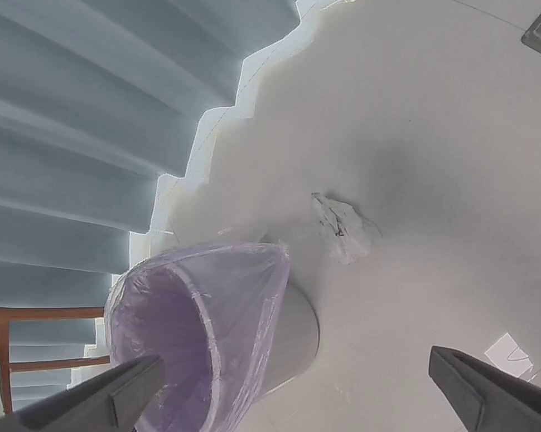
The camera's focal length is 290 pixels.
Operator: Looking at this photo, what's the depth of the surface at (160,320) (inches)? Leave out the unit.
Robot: 14.4
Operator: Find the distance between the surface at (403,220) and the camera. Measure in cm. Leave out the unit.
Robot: 39.7
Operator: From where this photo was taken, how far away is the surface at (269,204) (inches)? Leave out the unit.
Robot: 22.4
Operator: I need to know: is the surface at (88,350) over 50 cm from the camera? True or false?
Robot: True.
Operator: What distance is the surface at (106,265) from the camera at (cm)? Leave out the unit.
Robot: 78.2
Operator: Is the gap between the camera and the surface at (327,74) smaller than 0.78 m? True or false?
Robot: True.
